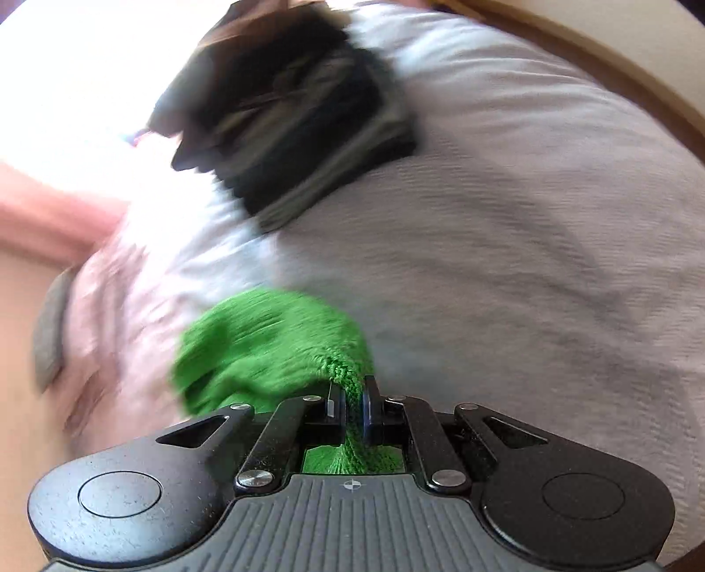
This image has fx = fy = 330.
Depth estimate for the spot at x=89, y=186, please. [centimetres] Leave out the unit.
134.6

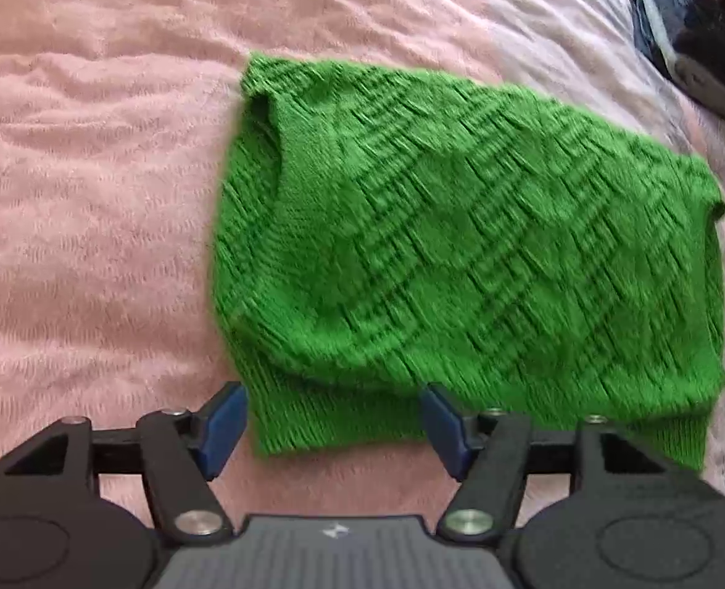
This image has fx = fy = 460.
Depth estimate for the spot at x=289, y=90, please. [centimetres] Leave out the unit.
30.7

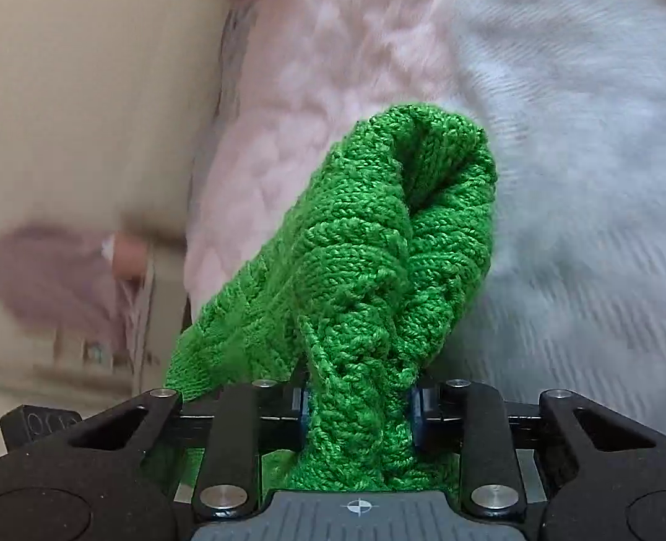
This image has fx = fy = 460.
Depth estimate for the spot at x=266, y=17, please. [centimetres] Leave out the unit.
89.9

